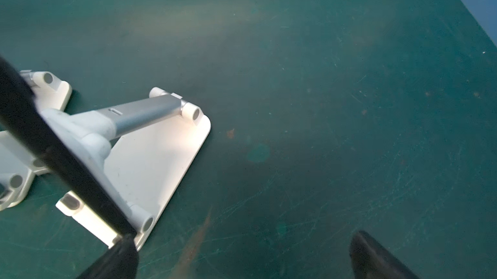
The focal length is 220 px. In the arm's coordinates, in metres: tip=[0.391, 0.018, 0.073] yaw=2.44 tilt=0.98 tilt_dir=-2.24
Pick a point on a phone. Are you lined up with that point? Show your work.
Phone: pixel (6, 89)
Spot straight below the gripper: (243, 255)
Error right in the picture ≈ -0.070 m
Error up in the picture ≈ 0.041 m
Picture right, in the arm's axes = (cos(yaw), sin(yaw)) = (cos(2.44), sin(2.44)) = (-0.764, 0.645)
Picture up, in the arm's axes = (-sin(yaw), cos(yaw)) = (-0.645, -0.764)
Move = error right × picture right + error up × picture up = -0.070 × (-0.764, 0.645) + 0.041 × (-0.645, -0.764) = (0.027, -0.076) m
New position = tip + move = (0.391, 0.018) + (0.027, -0.076) = (0.418, -0.058) m
Distance to move = √(0.027² + (-0.076)²) = 0.081 m
Lined up (within 0.02 m)? 0.081 ≥ 0.02, so no
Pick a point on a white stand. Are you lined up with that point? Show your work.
White stand: pixel (155, 150)
Spot straight below the gripper: (243, 255)
Error right in the picture ≈ -0.073 m
Error up in the picture ≈ 0.072 m
Picture right, in the arm's axes = (cos(yaw), sin(yaw)) = (cos(2.44), sin(2.44)) = (-0.764, 0.645)
Picture up, in the arm's axes = (-sin(yaw), cos(yaw)) = (-0.645, -0.764)
Move = error right × picture right + error up × picture up = -0.073 × (-0.764, 0.645) + 0.072 × (-0.645, -0.764) = (0.009, -0.102) m
New position = tip + move = (0.391, 0.018) + (0.009, -0.102) = (0.400, -0.084) m
Distance to move = √(0.009² + (-0.102)²) = 0.102 m
Lined up (within 0.02 m)? 0.102 ≥ 0.02, so no
